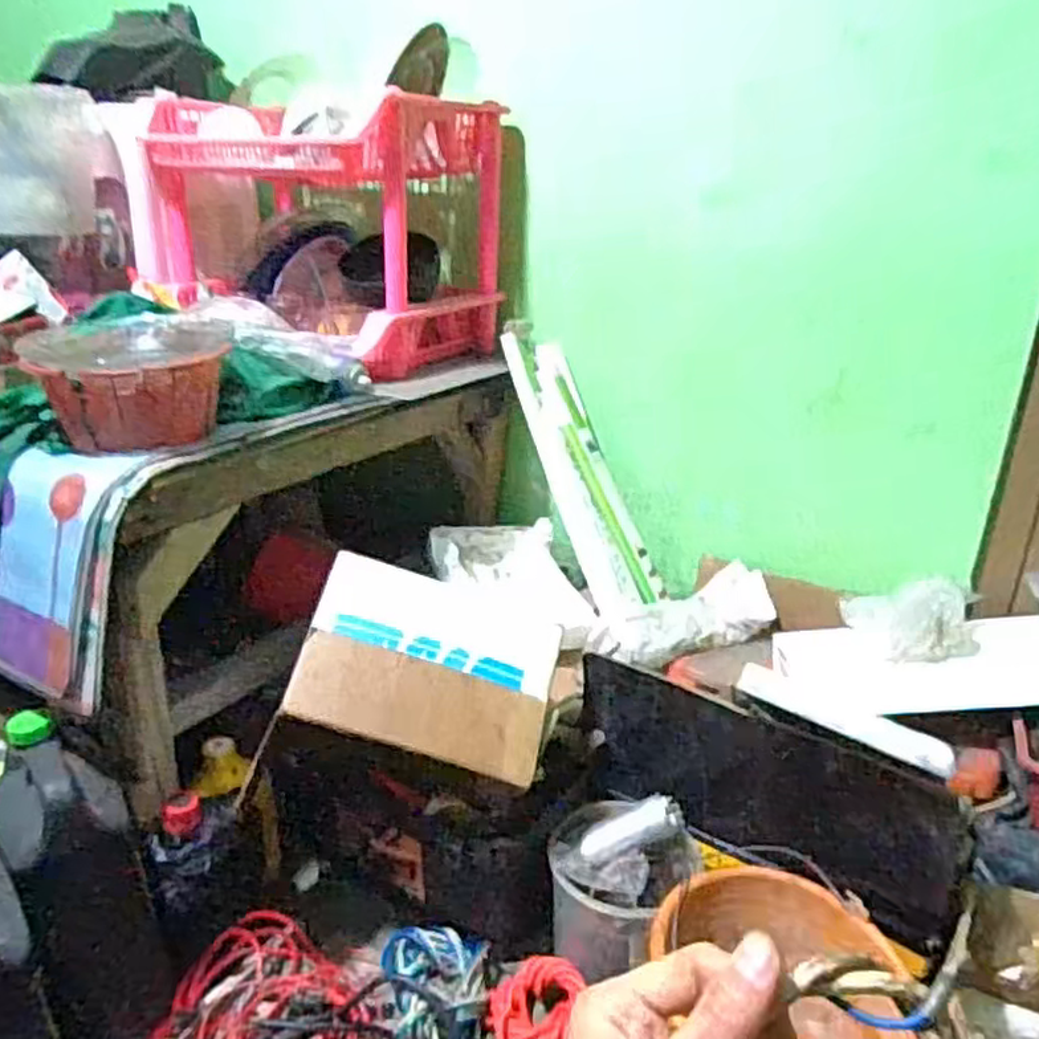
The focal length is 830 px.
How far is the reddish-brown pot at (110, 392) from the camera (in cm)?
88.3
